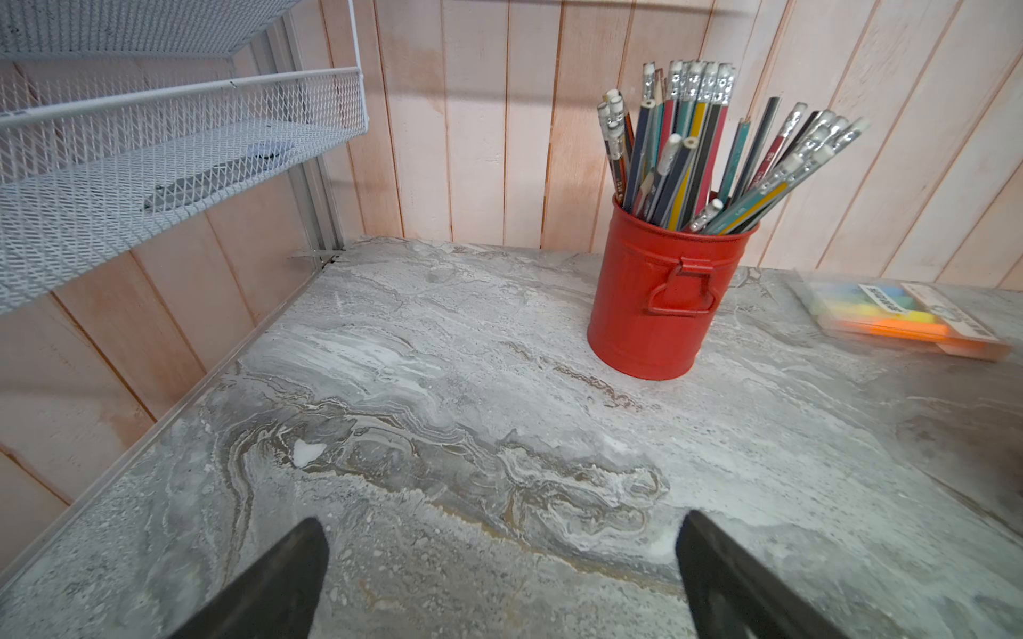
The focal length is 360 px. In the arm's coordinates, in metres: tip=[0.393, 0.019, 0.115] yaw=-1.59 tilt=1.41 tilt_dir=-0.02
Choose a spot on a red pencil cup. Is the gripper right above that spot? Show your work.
Red pencil cup: pixel (666, 271)
Spot straight below the gripper: below the picture
Error right in the picture ≈ 0.109 m
Error up in the picture ≈ 0.160 m
Picture right, in the arm's axes = (cos(yaw), sin(yaw)) = (cos(-1.59), sin(-1.59)) = (-0.019, -1.000)
Picture up, in the arm's axes = (-sin(yaw), cos(yaw)) = (1.000, -0.019)
Move = error right × picture right + error up × picture up = 0.109 × (-0.019, -1.000) + 0.160 × (1.000, -0.019) = (0.158, -0.112) m
Target = tip + move = (0.393, 0.019) + (0.158, -0.112) = (0.551, -0.093) m
Distance to move = √(0.158² + (-0.112)²) = 0.194 m
Lined up (within 0.02 m)? 0.194 ≥ 0.02, so no
